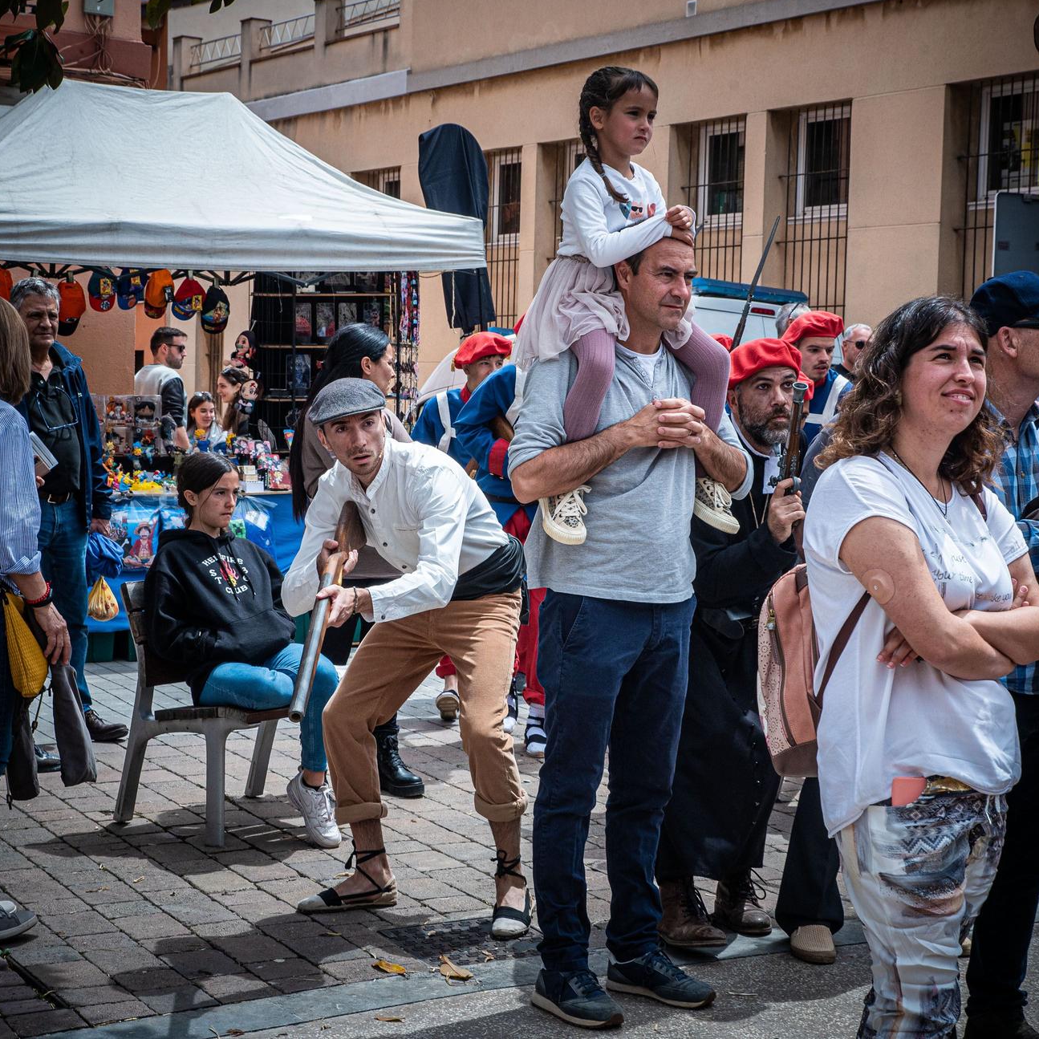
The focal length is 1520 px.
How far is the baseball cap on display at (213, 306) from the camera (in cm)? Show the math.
Edges: (221, 288), (209, 333)
Actual span ≈ 35.6 cm
Span in the image = √((221 − 209)² + (333 − 288)²) = 47 px
Distance from the camera = focal length × actual span / span in the image = 1520 × 35.6 / 47 = 1151.3 cm
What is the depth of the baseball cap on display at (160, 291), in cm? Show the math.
Edges: (159, 269), (157, 318)
Actual span ≈ 35.7 cm
Span in the image = √((159 − 157)² + (318 − 269)²) = 49 px
Distance from the camera = focal length × actual span / span in the image = 1520 × 35.7 / 49 = 1107.4 cm
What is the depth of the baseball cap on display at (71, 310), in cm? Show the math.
Edges: (72, 278), (72, 334)
Actual span ≈ 39.1 cm
Span in the image = 334 − 278 = 56 px
Distance from the camera = focal length × actual span / span in the image = 1520 × 39.1 / 56 = 1061.3 cm
